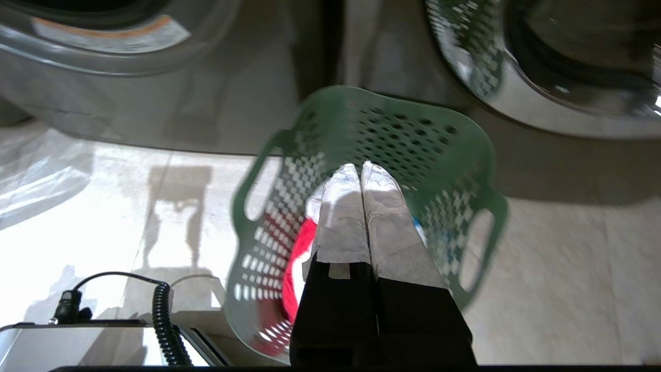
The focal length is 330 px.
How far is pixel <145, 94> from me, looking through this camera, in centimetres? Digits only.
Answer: 59.5
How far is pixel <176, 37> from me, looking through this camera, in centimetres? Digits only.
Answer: 49.3
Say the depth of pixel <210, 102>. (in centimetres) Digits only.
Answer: 61.6
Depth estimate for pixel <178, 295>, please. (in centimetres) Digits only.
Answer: 67.1
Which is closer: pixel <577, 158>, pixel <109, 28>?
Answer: pixel <109, 28>
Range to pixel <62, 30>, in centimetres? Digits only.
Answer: 45.3
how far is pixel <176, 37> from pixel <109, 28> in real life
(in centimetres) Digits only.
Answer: 8.5
